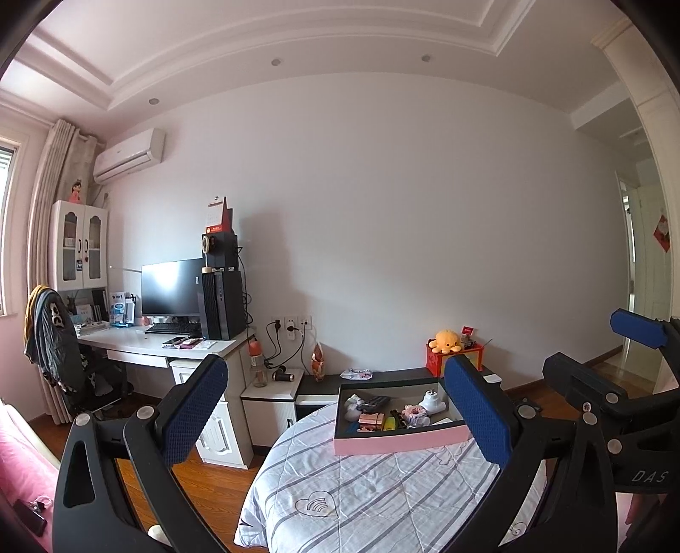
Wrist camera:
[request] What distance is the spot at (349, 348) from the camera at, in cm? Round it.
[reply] 161 centimeters.
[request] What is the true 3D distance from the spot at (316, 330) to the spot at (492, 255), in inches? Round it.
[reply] 51 inches.
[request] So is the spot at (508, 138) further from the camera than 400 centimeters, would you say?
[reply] No.
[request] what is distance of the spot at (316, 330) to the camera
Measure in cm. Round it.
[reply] 162 centimeters.
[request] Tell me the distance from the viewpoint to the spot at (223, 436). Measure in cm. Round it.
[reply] 110 centimeters.
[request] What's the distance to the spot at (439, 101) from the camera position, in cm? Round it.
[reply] 157 centimeters.
